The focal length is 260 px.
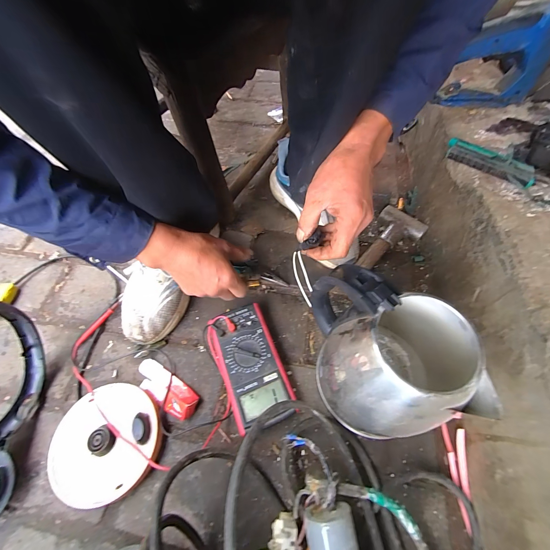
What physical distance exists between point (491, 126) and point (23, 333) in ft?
2.82

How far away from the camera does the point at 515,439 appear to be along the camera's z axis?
0.29m

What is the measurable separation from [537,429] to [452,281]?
0.725ft

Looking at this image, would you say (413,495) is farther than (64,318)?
No

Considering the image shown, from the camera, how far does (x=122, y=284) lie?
50.4 centimetres

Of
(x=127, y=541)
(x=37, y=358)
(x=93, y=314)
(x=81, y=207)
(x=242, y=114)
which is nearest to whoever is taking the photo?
(x=81, y=207)

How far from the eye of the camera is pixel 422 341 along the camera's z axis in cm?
36.4

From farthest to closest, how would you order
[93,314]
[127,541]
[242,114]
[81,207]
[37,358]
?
[242,114] > [93,314] > [37,358] > [127,541] > [81,207]

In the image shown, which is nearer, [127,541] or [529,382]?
[529,382]

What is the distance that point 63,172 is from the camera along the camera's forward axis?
0.861 feet

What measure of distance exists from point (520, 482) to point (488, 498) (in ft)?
0.19

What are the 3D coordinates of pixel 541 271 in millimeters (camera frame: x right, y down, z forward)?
(302, -3, 300)

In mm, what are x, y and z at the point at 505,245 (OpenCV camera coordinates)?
(291, -38, 335)

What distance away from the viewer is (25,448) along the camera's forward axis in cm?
37.9

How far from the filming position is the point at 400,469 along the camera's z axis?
359 millimetres

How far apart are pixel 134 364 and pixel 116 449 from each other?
0.383 feet

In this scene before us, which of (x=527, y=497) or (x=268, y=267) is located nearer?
(x=527, y=497)

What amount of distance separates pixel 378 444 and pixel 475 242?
322 mm

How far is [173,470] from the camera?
0.27m

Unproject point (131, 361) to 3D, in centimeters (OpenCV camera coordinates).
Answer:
(-23.6, 14.2, 43.6)

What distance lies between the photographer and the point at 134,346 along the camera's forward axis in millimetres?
447

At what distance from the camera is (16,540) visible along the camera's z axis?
339 millimetres

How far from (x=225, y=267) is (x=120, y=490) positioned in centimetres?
32.0
